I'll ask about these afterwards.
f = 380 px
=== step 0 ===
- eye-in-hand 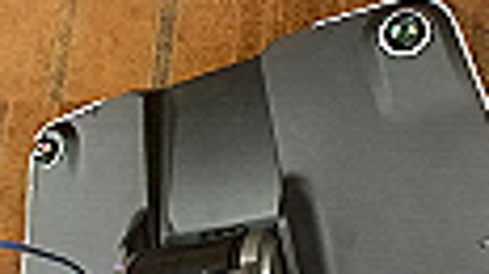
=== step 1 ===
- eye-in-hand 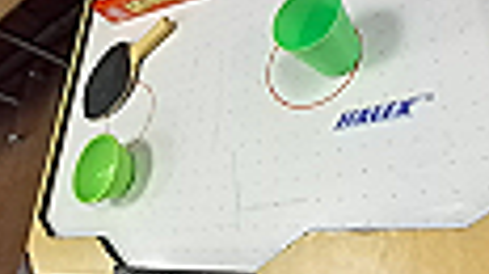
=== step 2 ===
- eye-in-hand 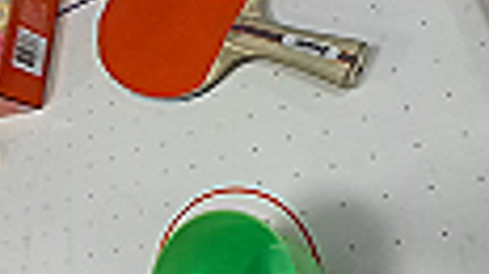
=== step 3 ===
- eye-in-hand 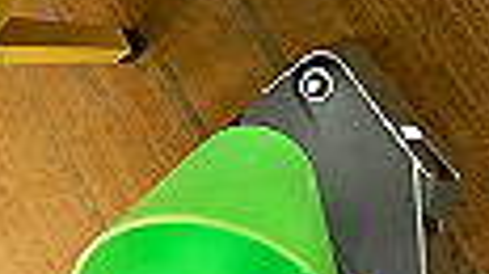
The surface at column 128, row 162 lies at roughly 1.314 m from the camera.
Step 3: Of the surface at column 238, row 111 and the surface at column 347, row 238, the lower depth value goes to the surface at column 347, row 238.
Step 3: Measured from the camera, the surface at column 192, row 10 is 1.061 m away.
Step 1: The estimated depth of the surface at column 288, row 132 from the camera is 0.444 m.
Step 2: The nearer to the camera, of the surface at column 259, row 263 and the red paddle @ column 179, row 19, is the surface at column 259, row 263.
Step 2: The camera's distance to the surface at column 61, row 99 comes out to 0.384 m.
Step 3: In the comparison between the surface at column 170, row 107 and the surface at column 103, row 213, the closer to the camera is the surface at column 170, row 107.
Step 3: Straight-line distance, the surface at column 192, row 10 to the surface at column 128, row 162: 0.561 m.
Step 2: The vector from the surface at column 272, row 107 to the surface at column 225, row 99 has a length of 0.041 m.
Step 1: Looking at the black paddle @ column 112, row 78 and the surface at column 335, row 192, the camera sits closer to the surface at column 335, row 192.
